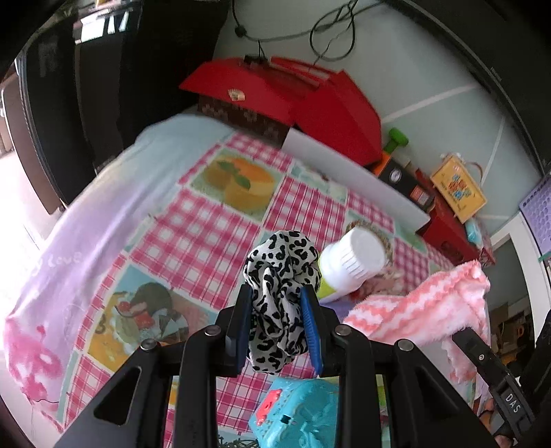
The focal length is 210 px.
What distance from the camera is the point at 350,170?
41.4 cm

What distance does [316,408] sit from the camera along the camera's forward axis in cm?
11.2

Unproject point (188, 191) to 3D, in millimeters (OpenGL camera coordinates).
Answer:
(-117, 62, -265)

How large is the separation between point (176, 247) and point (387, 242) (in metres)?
0.350

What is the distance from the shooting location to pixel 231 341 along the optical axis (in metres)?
0.073

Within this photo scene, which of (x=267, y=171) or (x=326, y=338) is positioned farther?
(x=267, y=171)

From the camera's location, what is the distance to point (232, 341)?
73 millimetres

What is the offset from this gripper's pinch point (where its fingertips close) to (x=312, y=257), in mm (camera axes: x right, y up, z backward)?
(24, 22, -2)

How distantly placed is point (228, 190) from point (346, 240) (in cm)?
18.1

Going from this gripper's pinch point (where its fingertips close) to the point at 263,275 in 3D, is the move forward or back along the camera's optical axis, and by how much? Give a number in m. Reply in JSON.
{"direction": "back", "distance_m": 0.018}

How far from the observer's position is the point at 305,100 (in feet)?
1.155

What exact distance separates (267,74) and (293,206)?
390 mm

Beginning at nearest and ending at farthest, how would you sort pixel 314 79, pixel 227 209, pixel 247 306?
pixel 247 306, pixel 227 209, pixel 314 79

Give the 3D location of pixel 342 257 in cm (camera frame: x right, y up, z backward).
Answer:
(6.3, -1.9, -18.8)

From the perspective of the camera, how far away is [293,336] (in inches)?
4.07

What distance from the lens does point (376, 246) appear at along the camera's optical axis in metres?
0.195

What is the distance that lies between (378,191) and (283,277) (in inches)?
15.85

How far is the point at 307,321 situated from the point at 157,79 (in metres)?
0.557

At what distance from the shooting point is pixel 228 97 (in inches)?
15.39

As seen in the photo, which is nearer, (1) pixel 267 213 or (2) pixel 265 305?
(2) pixel 265 305

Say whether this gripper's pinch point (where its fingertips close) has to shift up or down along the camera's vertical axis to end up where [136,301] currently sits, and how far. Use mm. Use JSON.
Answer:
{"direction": "down", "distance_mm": 30}

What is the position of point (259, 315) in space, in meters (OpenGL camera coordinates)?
(-0.008, -0.040, -0.104)

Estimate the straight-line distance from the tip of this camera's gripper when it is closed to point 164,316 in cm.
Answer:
12.8

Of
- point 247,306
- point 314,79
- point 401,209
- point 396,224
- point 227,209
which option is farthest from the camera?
point 401,209

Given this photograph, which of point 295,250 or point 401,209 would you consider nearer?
point 295,250

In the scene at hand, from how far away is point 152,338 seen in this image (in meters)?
0.164

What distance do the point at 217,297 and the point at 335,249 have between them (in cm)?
13.2
